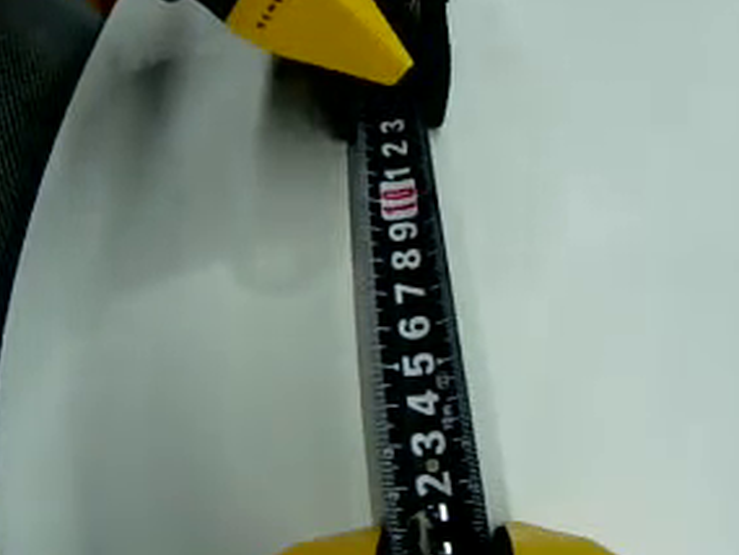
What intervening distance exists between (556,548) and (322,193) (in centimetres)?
13.0

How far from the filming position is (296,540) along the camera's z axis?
13.2 centimetres

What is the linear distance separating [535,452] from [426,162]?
0.091m

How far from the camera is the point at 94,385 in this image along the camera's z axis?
0.532 feet

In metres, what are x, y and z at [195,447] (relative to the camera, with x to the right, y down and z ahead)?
(-0.051, 0.049, 0.148)

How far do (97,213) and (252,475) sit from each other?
0.392ft

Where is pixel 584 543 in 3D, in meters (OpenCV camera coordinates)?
(0.040, 0.051, 0.090)

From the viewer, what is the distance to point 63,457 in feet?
0.500

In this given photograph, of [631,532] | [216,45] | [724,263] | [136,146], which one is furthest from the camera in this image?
[216,45]

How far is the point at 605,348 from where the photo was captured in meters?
0.142

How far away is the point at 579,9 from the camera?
20.9 cm

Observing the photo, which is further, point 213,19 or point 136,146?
point 213,19

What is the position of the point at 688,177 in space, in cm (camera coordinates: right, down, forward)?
(10.8, -3.5, 16.3)

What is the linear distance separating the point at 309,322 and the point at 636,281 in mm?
98

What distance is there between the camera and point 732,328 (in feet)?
0.451

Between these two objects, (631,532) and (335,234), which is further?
(335,234)

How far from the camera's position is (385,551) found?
100 mm

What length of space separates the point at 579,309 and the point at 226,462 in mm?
109

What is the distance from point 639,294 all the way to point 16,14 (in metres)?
0.314

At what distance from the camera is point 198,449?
5.82 inches

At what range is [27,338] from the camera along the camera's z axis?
17.5 centimetres

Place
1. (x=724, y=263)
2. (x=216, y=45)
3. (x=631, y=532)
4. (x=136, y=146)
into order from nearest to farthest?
1. (x=631, y=532)
2. (x=724, y=263)
3. (x=136, y=146)
4. (x=216, y=45)

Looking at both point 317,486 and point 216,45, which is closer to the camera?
point 317,486
